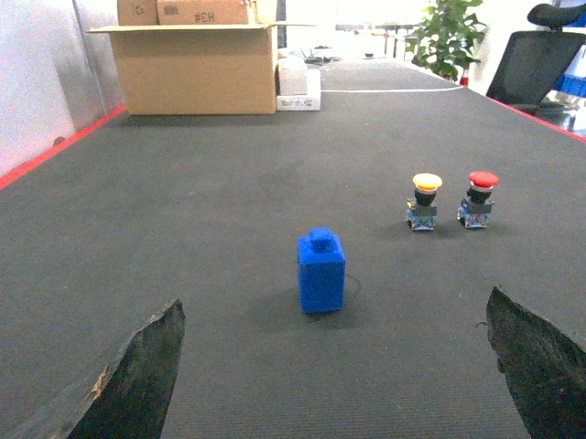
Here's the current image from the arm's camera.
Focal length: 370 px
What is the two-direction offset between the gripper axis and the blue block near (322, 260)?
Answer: right: 1.5 centimeters; down: 14.5 centimeters
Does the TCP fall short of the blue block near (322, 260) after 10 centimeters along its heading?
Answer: yep
